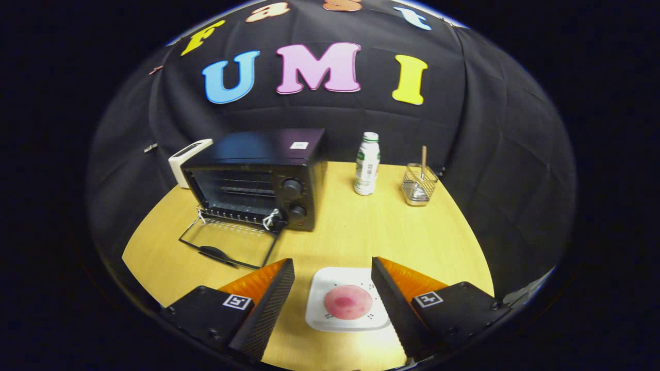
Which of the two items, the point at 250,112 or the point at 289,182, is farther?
the point at 250,112

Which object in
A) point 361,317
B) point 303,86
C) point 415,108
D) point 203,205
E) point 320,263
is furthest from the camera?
point 415,108

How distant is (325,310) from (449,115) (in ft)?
3.395

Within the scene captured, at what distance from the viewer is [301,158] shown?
0.271 m

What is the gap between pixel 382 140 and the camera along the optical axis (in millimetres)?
756

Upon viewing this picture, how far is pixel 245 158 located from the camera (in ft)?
0.900

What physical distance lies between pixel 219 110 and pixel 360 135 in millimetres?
705

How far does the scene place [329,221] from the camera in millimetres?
398

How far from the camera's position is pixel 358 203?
0.457 metres

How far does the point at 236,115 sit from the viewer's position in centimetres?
60.9

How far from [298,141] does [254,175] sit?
196mm

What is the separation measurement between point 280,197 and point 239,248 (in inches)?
6.73

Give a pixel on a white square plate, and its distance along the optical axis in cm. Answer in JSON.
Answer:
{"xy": [319, 314], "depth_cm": 20.8}

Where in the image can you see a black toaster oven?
(258, 175)

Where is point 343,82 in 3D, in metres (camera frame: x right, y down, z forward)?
(0.038, -0.528, 0.561)

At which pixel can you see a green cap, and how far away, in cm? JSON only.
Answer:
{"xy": [370, 137], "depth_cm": 39.8}

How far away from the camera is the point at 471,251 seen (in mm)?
300

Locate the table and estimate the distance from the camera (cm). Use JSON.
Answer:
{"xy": [413, 242], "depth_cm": 34.4}

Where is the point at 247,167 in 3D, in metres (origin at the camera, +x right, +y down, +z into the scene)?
(-0.150, -0.050, 0.262)

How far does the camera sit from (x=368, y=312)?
209 millimetres

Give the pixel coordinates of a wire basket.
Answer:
[418, 185]

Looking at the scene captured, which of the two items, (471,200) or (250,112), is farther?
(471,200)
